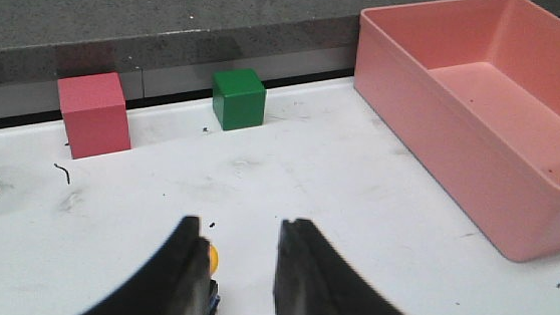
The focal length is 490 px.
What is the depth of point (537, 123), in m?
0.60
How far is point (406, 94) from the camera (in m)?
0.52
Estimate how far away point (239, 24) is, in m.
0.55
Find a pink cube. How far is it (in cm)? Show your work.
Position in the image: (91, 100)
Endpoints: (87, 75), (100, 153)
Size in pixels = √((100 − 87)² + (153 − 75)²) = 79 px
True size ≈ 8.2 cm
Distance = focal length × true size ÷ size in pixels = 490 × 8.2 ÷ 79 = 50.9 cm
